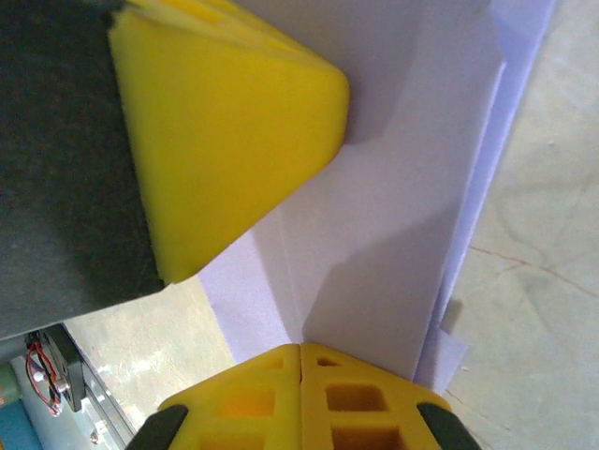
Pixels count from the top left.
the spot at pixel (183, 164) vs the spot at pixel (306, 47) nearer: The spot at pixel (183, 164).
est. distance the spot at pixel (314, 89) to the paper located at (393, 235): 0.031m.
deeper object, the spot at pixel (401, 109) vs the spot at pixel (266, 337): The spot at pixel (266, 337).
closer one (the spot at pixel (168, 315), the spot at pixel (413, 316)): The spot at pixel (413, 316).
